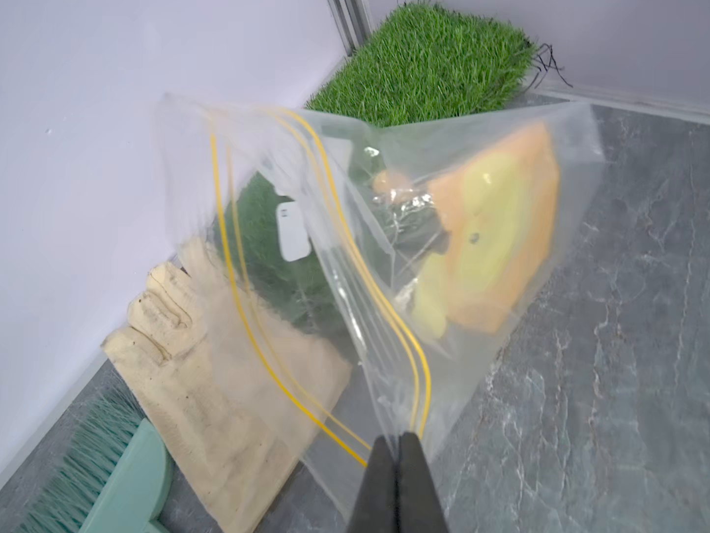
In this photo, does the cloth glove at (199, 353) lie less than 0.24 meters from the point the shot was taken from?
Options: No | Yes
No
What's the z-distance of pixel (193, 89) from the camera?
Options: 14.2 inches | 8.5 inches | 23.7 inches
14.2 inches
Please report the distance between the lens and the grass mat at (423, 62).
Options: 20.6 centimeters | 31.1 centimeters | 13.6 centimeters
31.1 centimeters
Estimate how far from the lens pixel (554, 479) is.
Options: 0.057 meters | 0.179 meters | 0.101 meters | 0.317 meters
0.179 meters
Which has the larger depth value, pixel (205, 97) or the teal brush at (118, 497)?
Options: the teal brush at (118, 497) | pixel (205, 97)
pixel (205, 97)
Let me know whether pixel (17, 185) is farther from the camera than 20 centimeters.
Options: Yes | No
Yes
